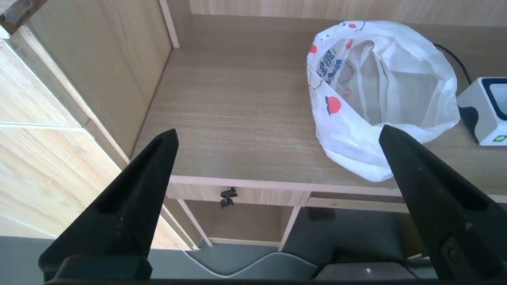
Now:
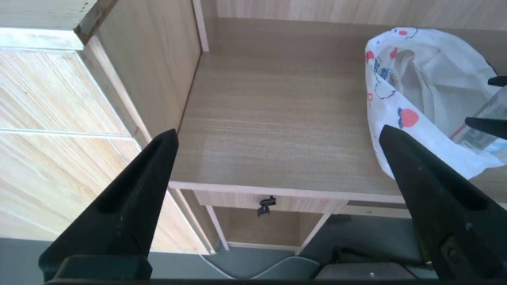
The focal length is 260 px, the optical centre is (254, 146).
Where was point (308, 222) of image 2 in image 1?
[286, 216]
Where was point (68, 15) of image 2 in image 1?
out of view
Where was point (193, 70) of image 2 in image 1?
[161, 65]
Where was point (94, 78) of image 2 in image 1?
[30, 68]
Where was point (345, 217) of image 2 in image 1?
[327, 212]
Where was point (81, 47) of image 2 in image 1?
[7, 36]
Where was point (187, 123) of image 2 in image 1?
[152, 117]
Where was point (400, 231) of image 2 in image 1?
[383, 227]
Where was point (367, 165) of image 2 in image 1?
[326, 156]
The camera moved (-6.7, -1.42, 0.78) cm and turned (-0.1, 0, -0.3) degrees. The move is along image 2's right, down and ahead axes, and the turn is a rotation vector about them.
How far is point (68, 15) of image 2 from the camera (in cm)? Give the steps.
In image 1: out of view, so can't triangulate
Depth ≈ 20.9 cm
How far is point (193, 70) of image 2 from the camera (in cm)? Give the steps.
In image 1: (161, 65)
Lens distortion: small
With the camera's turn undone = (161, 65) rotated by (0.1, 0, 0.3) degrees = (161, 64)
Disparity in x = 161 - 193 = -32 px
Pixels from centre = 161 - 254 = -93 px
Depth = (focal length * move right - pixels from centre * move ahead) / disparity = (260 * (-6.7) - (-93) * 0.78) / (-32) = (-1742 - (-72.54)) / (-32) = -1669.46 / (-32) = 52.2 cm
